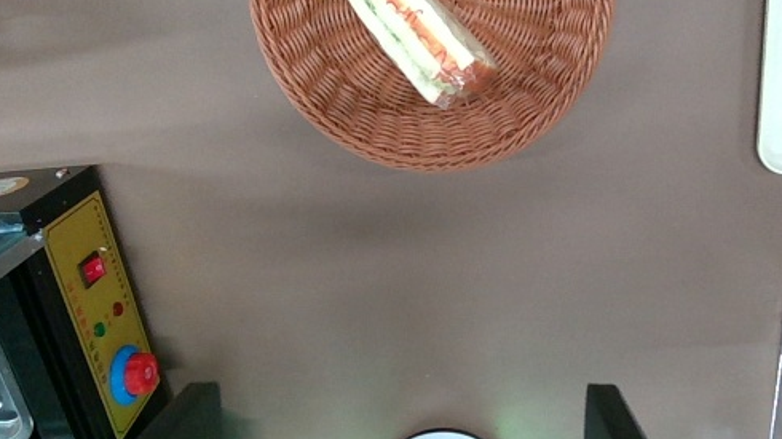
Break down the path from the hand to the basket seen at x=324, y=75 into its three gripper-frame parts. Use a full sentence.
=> Seen from the gripper's frame, the fingertips reach the basket seen at x=324, y=75 by moving 10.1cm to the left, 9.2cm up and 40.7cm forward.
